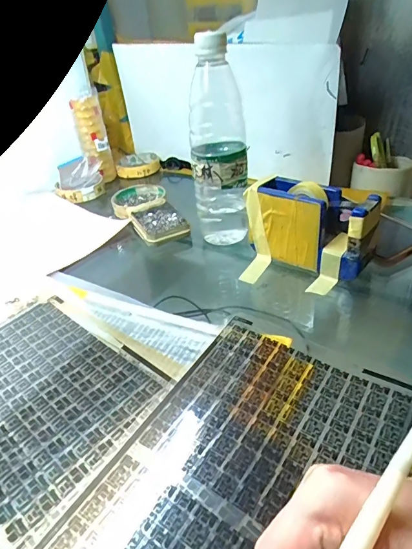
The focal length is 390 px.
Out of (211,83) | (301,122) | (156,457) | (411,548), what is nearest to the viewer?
(411,548)

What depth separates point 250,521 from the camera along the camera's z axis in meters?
0.22

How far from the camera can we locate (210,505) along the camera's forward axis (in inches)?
9.07

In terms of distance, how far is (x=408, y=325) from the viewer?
0.58 metres

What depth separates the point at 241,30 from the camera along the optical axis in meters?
0.66

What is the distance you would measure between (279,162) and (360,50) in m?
0.25

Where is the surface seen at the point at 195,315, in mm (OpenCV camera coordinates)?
(-16, 66, 627)

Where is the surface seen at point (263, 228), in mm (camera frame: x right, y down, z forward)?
(64, -51, 440)

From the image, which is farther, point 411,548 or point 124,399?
point 124,399

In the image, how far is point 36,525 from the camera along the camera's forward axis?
0.754 ft

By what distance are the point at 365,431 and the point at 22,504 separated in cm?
22.5

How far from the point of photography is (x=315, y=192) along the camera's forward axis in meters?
0.40

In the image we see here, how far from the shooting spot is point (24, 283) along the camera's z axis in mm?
453

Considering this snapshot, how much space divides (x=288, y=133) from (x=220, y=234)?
0.719 feet

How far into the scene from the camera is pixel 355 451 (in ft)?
0.83

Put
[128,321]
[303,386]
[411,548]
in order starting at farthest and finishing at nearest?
[128,321]
[303,386]
[411,548]

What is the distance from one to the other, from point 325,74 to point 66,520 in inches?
21.65

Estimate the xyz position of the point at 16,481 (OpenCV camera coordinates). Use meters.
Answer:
(-0.123, 0.135, 0.255)

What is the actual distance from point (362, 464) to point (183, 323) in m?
0.19

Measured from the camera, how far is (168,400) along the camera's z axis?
293 mm

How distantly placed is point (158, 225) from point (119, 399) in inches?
11.57

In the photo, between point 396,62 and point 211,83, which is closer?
point 211,83

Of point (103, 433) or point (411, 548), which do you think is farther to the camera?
point (103, 433)
